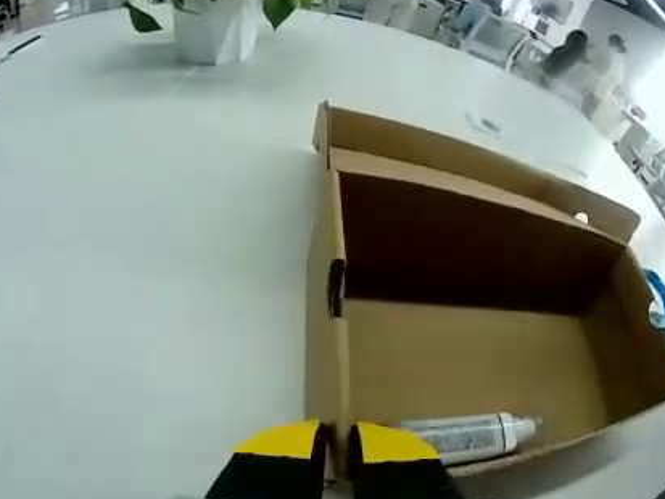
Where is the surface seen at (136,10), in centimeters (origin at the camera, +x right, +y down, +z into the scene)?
(-32.1, -39.5, 38.1)

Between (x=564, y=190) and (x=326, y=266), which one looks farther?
(x=564, y=190)

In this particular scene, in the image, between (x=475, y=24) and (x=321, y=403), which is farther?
(x=475, y=24)

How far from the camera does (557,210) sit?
0.342m

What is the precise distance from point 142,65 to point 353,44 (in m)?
0.444

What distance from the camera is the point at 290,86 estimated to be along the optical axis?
444mm

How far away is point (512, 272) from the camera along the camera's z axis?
25.5 centimetres

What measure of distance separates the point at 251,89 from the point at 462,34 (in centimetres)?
246.6

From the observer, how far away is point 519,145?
51.1cm

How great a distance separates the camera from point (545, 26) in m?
2.457

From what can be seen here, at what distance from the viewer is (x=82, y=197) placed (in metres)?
0.249

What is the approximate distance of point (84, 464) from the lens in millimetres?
129

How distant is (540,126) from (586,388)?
623 mm

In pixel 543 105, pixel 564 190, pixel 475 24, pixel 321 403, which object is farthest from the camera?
pixel 475 24

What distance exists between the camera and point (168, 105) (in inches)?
14.24

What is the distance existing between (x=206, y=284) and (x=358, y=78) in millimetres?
444

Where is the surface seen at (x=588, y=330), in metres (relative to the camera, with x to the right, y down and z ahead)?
(0.263, 0.080, 0.269)

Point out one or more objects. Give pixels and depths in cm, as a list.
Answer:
- tabletop (82,232): 22.7 cm
- tube (467,437): 16.1 cm
- shoe box (453,284): 25.8 cm
